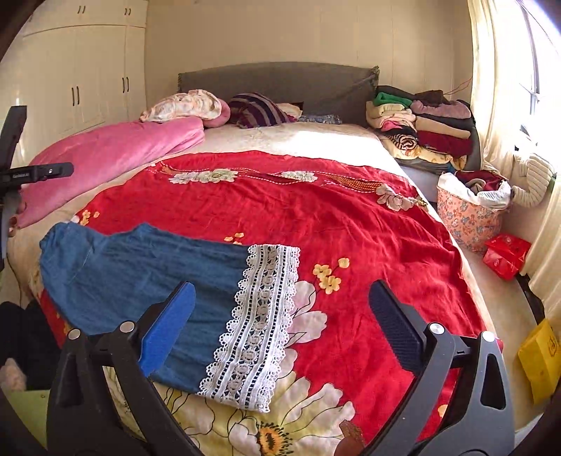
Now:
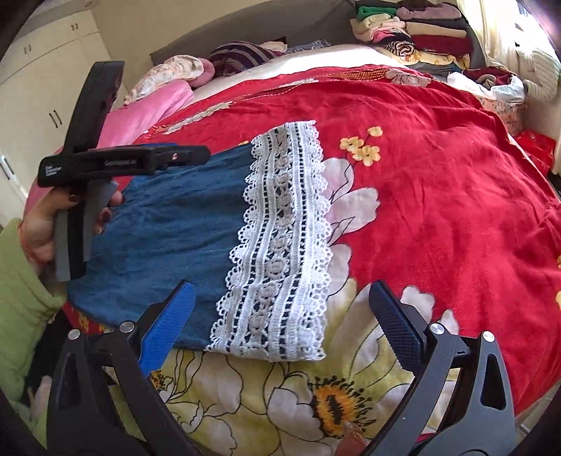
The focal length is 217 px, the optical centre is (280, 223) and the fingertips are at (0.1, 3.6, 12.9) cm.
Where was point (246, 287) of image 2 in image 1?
[228, 362]
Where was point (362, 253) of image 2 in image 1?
[304, 358]
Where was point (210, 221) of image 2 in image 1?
[207, 306]
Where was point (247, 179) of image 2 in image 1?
[239, 284]
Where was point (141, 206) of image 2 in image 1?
[146, 263]
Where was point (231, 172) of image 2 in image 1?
[228, 270]
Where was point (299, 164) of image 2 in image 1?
[279, 286]
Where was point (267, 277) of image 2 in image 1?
[242, 360]
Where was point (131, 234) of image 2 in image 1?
[135, 286]
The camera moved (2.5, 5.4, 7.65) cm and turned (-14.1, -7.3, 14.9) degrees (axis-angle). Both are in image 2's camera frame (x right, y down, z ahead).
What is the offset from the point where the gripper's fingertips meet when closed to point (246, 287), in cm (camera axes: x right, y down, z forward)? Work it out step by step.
Same point in image 1: (228, 362)
Lens distortion: too large to triangulate
Estimated depth ≈ 13.1 cm
Right of the camera = (x − centre x) × depth / focal length = (246 − 280) × 13.1 / 217 = -2.1 cm
Down from the camera = (y − centre y) × depth / focal length = (287 − 223) × 13.1 / 217 = 3.9 cm
From the fingertips = (right, down, depth) − fingertips = (-2.1, 3.9, 13.1) − (0.1, 3.6, 12.9) = (-2.2, 0.3, 0.2) cm
Between the fingers? maybe
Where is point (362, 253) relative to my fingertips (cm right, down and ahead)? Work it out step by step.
Same point in image 1: (304, 358)
Lens distortion: too large to triangulate
Estimated depth ≈ 13.0 cm
Right of the camera ≈ 5.2 cm
Down from the camera ≈ 1.9 cm
From the fingertips = (right, down, depth) − fingertips = (5.2, 1.9, 13.0) − (0.1, 3.6, 12.9) = (5.1, -1.7, 0.1) cm
Between the fingers? no
